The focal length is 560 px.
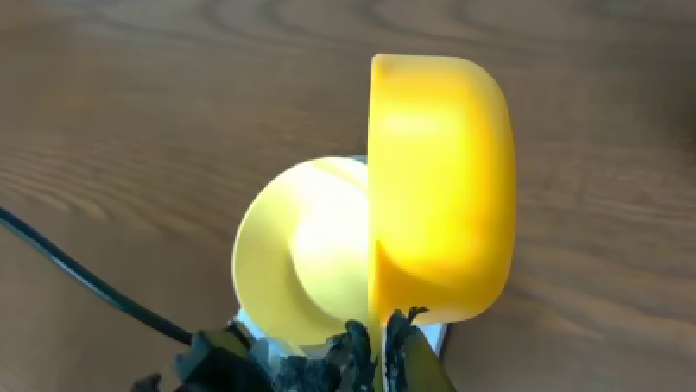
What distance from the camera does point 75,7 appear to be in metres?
0.73

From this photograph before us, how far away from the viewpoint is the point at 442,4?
0.47 meters

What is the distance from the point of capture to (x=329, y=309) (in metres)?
0.37

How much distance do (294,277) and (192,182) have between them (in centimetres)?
18.3

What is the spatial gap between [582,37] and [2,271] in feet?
1.95

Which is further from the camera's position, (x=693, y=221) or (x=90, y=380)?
(x=90, y=380)

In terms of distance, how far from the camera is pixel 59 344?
0.52 meters

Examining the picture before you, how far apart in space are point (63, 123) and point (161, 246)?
24.1 centimetres

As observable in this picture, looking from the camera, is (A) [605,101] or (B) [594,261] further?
(A) [605,101]

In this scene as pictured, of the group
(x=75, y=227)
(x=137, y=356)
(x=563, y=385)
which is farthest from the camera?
(x=75, y=227)

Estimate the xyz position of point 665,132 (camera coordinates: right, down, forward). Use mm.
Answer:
(209, -42, 360)

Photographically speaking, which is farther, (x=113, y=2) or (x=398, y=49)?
(x=113, y=2)

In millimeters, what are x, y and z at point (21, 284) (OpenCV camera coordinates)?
(-326, 88, 569)

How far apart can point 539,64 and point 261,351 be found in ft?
0.98

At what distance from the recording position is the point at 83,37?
69.0cm

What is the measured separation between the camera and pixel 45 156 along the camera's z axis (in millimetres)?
631

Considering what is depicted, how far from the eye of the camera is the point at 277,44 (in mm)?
542

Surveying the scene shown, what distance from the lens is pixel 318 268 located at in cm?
38.5

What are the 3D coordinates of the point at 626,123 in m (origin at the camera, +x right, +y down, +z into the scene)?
(0.189, -0.049, 0.373)

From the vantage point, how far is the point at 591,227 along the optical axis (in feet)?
1.18

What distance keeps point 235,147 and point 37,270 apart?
0.24 meters

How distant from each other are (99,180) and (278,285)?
0.976 ft

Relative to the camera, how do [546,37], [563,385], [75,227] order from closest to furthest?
[563,385] → [546,37] → [75,227]
